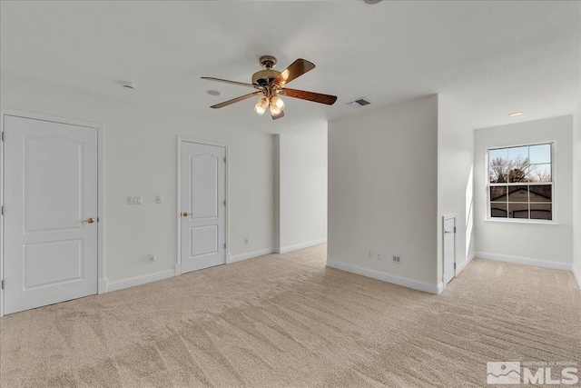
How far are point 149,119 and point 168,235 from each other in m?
1.77

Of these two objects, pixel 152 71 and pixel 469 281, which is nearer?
pixel 152 71

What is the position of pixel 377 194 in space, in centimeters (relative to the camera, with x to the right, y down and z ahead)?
(131, 1, 403)

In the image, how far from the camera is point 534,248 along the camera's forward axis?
183 inches

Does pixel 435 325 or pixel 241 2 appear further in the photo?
pixel 435 325

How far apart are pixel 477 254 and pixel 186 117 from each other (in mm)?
5973

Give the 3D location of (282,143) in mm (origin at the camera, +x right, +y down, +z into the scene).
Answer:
(-163, -1076, 5645)

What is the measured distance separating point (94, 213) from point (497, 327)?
473 cm

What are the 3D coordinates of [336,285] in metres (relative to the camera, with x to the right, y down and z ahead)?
(0.64, 1.28, 3.72)

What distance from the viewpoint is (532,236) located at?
467 centimetres

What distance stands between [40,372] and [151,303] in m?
1.22

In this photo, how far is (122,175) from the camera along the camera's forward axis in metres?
3.67

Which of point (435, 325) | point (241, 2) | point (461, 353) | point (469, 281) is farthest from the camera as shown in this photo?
point (469, 281)

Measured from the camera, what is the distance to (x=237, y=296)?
11.0ft

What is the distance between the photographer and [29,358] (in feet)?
6.99

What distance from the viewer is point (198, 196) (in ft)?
14.8

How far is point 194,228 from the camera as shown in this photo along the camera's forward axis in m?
4.46

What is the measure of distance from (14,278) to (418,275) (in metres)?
4.83

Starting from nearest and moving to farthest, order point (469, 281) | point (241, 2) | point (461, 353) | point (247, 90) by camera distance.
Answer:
point (241, 2), point (461, 353), point (247, 90), point (469, 281)

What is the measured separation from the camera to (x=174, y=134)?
4.19 m

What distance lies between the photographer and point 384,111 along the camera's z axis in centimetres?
391

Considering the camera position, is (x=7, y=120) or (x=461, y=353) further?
(x=7, y=120)

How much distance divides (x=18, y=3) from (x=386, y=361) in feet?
11.8
